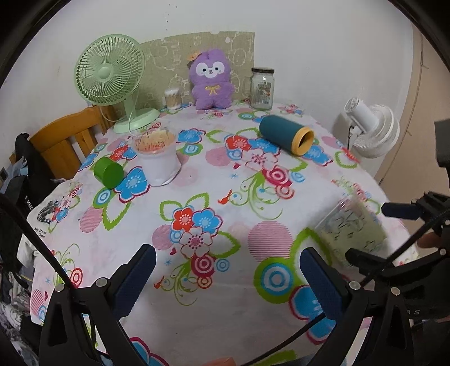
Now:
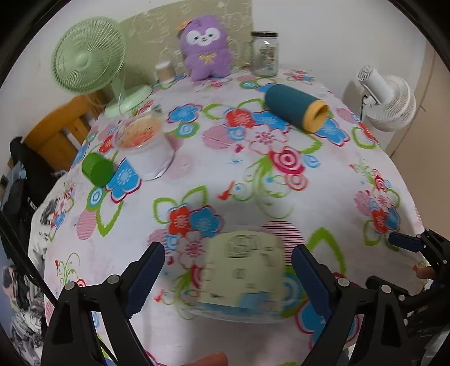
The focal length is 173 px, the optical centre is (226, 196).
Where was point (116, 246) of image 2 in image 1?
[121, 239]
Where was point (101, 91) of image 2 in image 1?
[112, 108]
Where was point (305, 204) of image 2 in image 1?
[292, 209]
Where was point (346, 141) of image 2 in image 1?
[329, 162]
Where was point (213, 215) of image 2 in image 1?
[214, 215]
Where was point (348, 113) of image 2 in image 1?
[333, 140]
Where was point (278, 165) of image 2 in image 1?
[269, 179]
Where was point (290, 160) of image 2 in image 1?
[279, 175]
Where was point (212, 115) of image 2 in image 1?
[214, 138]
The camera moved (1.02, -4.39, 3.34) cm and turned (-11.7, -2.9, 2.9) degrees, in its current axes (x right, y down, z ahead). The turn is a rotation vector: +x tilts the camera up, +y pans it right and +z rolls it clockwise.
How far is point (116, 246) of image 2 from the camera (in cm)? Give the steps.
Same point in image 1: (121, 239)
Lens distortion: too large to triangulate
Depth by eye ≈ 19.1 cm
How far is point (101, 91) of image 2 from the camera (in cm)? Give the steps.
Same point in image 1: (112, 108)
Lens distortion: too large to triangulate
Depth by eye ≈ 41.3 cm
